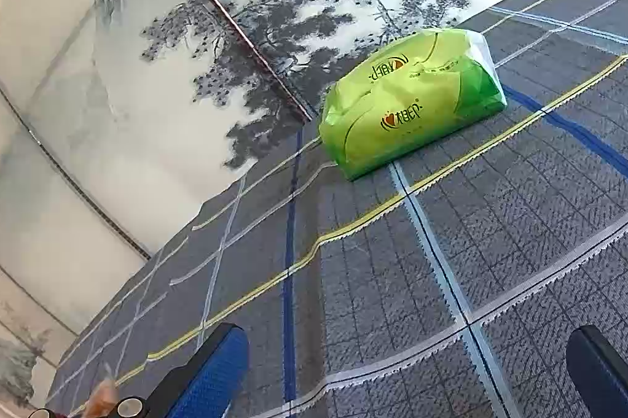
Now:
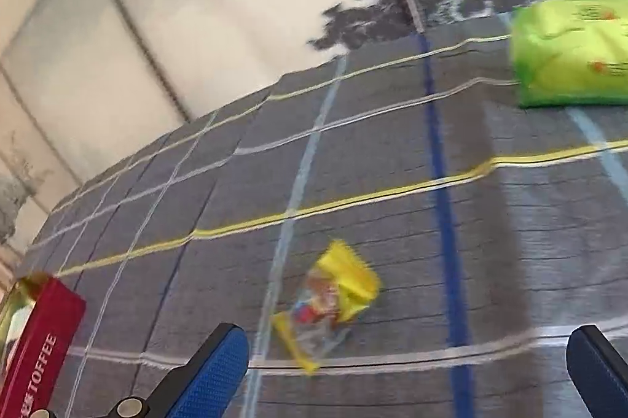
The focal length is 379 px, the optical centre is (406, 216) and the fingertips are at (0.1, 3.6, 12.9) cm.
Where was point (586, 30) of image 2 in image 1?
[375, 89]
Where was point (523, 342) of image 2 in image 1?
[321, 390]
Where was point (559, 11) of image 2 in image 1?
[358, 80]
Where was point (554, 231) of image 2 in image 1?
[355, 289]
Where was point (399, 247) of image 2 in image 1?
[261, 333]
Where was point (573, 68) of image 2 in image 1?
[370, 131]
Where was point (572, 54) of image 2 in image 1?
[365, 118]
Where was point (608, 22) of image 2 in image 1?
[397, 71]
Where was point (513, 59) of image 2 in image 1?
[325, 143]
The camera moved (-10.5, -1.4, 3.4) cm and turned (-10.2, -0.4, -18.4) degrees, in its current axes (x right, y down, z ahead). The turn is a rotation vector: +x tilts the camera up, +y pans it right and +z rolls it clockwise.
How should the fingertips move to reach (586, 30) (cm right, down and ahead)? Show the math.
In image 1: (375, 89)
Lens distortion: too large to triangulate
Depth by eye ≈ 21.4 cm
Right of the camera ≈ 12.3 cm
Down from the camera ≈ -12.7 cm
From the fingertips = (right, down, depth) - fingertips = (12.3, -12.7, 21.4) - (0.1, 3.6, 12.9) = (12.2, -16.3, 8.5) cm
Between the fingers? no
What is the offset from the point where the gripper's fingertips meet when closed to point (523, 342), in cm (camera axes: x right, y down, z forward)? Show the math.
In image 1: (321, 390)
Lens distortion: too large to triangulate
Depth by eye ≈ 14.0 cm
Right of the camera ≈ 4.7 cm
Down from the camera ≈ 5.1 cm
From the fingertips = (right, down, depth) - fingertips = (4.7, 5.1, 14.0) - (0.1, 3.6, 12.9) = (4.6, 1.5, 1.1) cm
Between the fingers? maybe
